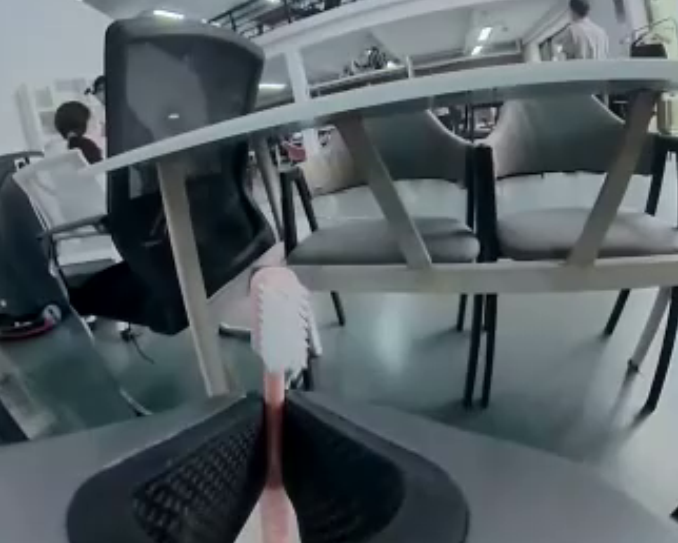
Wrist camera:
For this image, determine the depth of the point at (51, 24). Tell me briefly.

6.0 ft from the camera.

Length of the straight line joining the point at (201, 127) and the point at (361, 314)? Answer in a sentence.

I'd say 3.0 ft.

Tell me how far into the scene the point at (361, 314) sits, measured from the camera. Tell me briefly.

Somewhere near 4.2 ft.

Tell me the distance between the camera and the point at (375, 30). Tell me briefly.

15.2 ft, roughly.

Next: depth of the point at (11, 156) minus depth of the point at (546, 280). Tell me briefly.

by 2.0 ft

